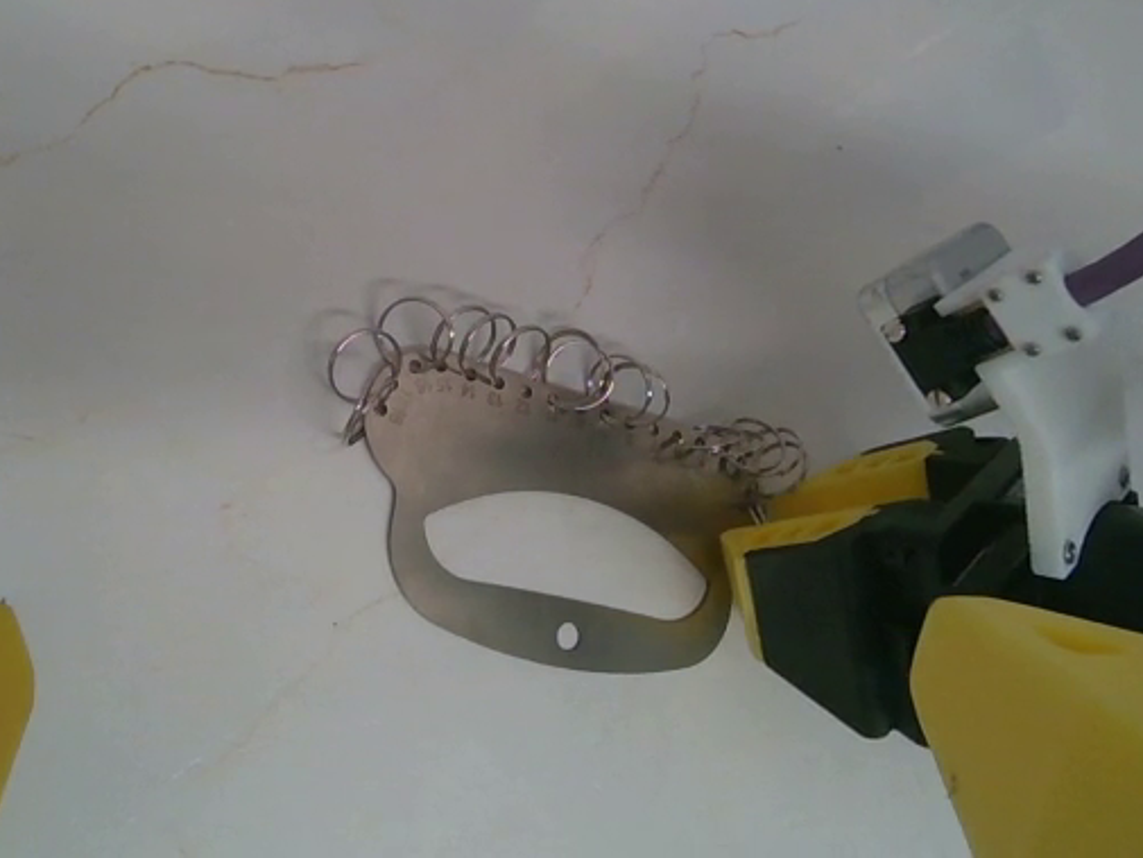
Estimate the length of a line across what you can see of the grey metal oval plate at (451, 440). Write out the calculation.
True span ~ 7.7 cm
Opposite edges: (503, 650), (581, 415)
Apparent span = sqrt((581 - 503)**2 + (650 - 415)**2) = 248 px
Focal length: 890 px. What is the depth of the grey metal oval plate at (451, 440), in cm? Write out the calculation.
Distance from the camera = focal length * true span / apparent span = 890 * 7.7 / 248 = 27.6 cm
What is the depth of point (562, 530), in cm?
27.4
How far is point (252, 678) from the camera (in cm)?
22.1
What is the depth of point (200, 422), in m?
0.235
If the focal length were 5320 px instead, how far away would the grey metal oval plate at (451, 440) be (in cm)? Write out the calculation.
Distance from the camera = focal length * true span / apparent span = 5320 * 7.7 / 248 = 165.2 cm
